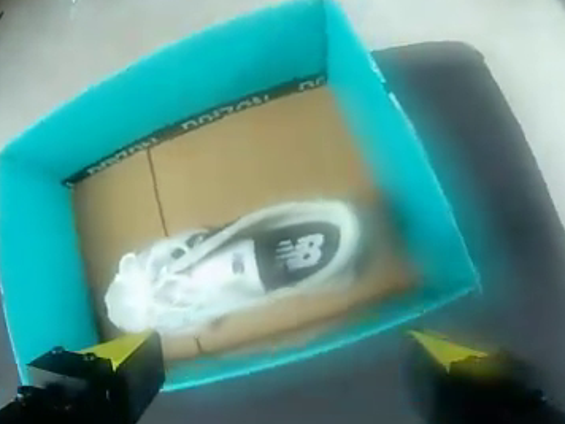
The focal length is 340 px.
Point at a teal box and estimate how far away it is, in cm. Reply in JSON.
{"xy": [299, 40], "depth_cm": 31.3}
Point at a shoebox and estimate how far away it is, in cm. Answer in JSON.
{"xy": [267, 108], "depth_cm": 40.4}
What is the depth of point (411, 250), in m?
0.326
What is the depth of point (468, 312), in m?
0.332
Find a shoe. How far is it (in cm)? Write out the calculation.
Pixel: (192, 278)
Edge pixels: (222, 228), (246, 307)
Apparent size = sqrt((246 - 222)^2 + (307 - 228)^2) = 83 px
Real size ≈ 7.2 cm
Distance = focal length * real size / apparent size = 340 * 7.2 / 83 = 29.5 cm
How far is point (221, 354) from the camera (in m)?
0.345
